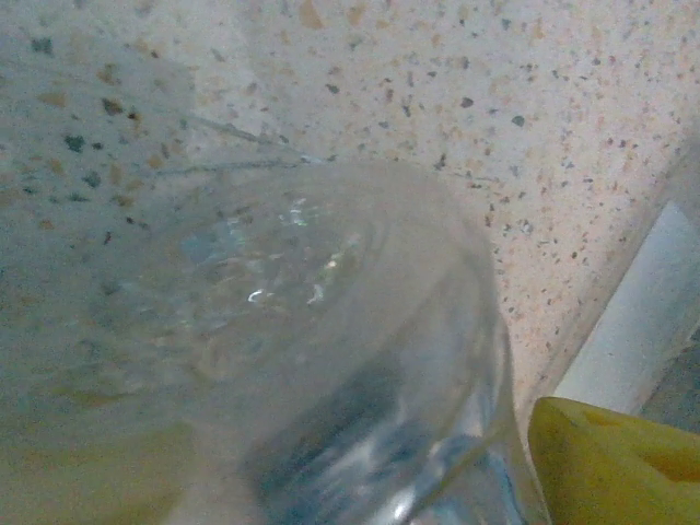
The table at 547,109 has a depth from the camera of 4.5 inches.
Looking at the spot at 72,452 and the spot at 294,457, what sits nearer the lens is the spot at 72,452.
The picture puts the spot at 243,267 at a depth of 3.4 inches.
